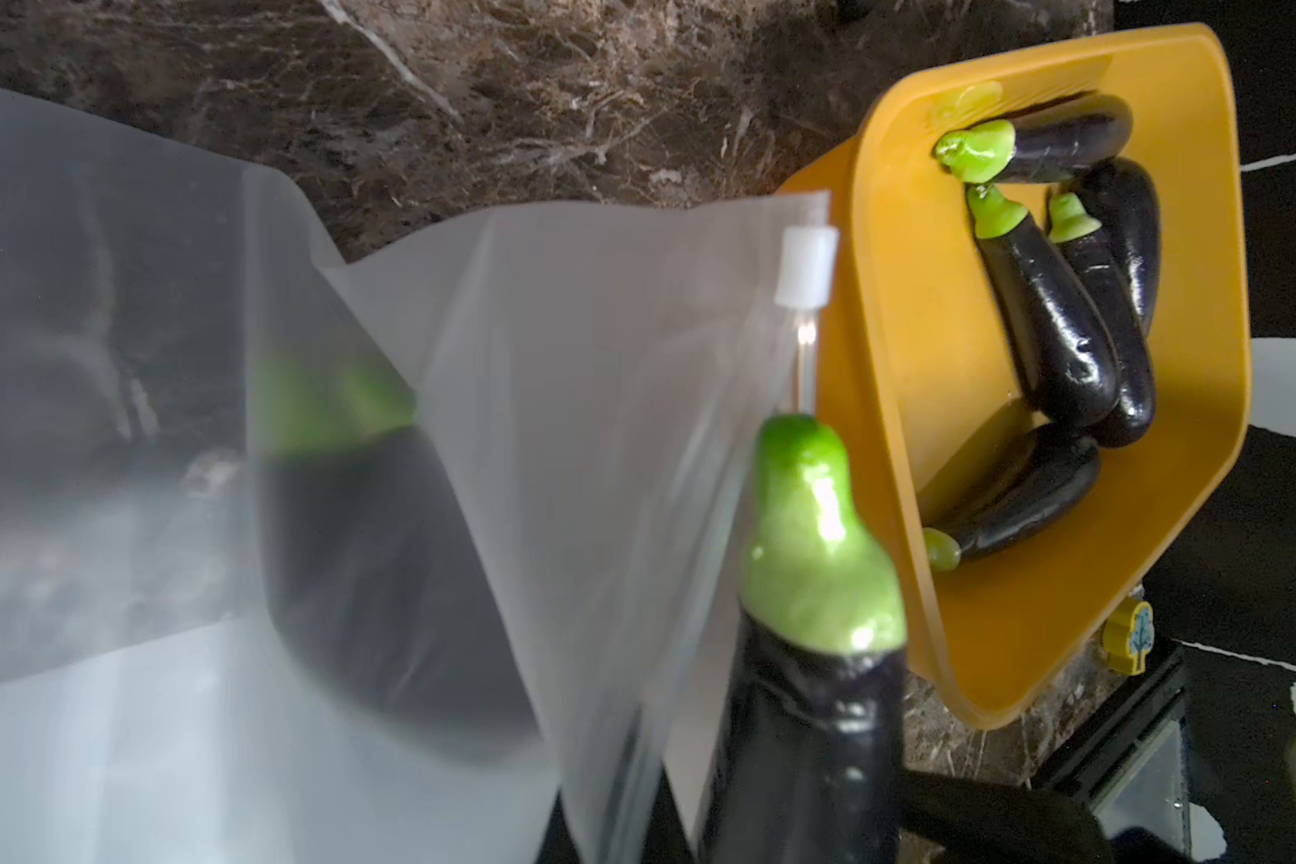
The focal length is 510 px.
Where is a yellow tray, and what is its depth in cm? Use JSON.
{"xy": [920, 399], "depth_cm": 29.6}
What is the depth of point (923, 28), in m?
0.292
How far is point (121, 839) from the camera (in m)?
0.143
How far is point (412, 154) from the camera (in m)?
0.176
